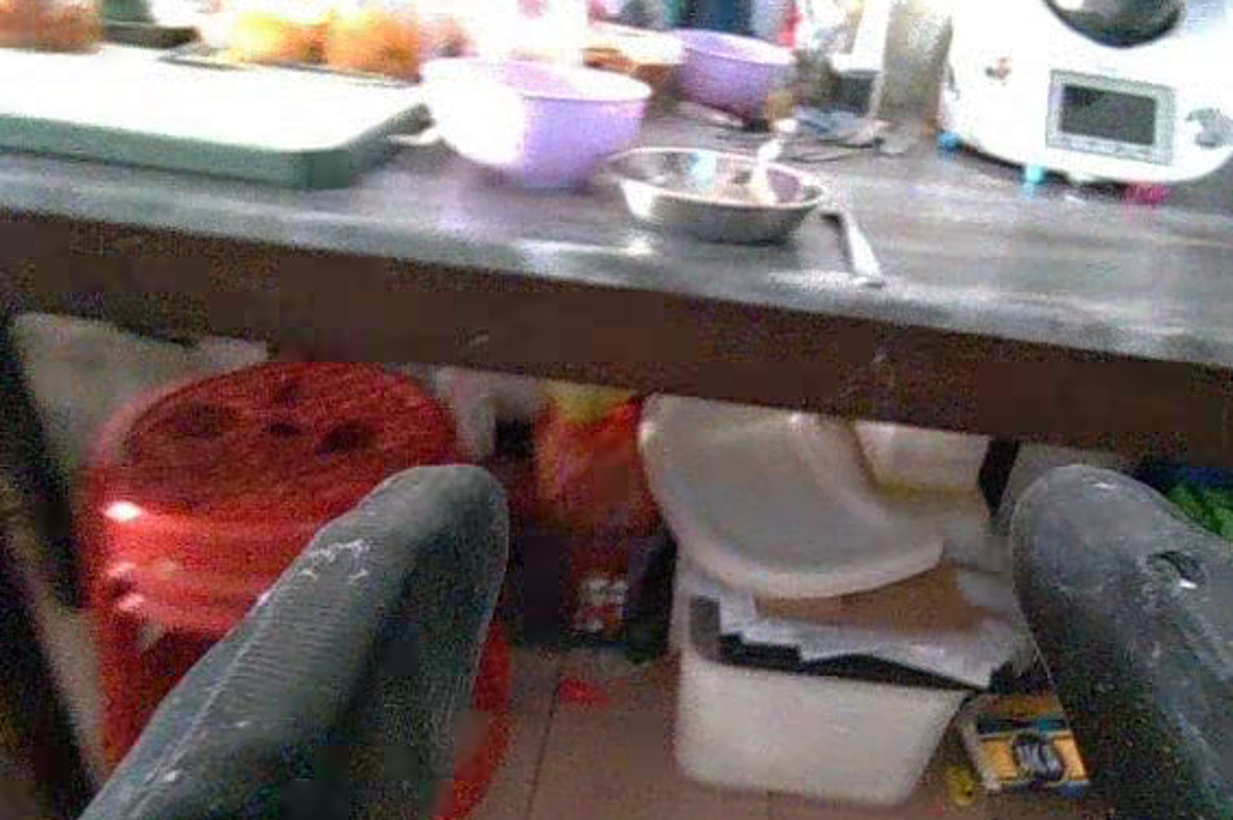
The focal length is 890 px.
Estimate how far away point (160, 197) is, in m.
0.464
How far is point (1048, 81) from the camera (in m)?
0.813
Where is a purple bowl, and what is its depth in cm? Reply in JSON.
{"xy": [540, 123], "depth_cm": 51.5}
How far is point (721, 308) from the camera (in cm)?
48.3
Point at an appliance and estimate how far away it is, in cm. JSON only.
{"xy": [1103, 62], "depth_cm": 81.8}
